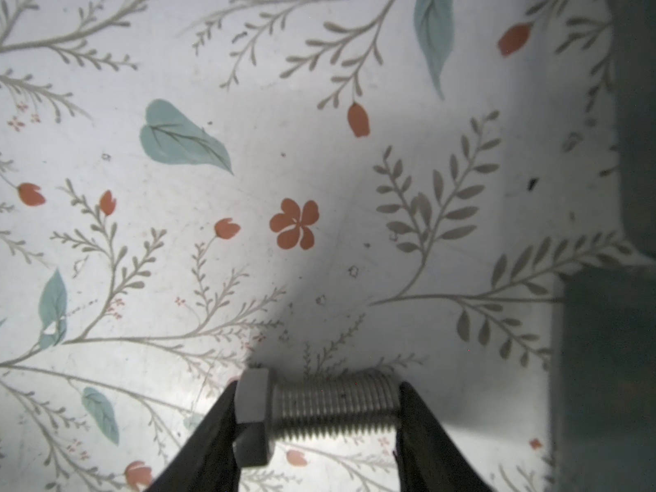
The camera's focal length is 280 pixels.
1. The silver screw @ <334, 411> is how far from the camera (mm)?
84
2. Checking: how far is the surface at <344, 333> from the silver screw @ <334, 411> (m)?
0.022
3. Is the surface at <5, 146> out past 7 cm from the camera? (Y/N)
Y
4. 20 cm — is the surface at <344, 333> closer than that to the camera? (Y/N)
Y
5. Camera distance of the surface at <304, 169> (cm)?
8.9
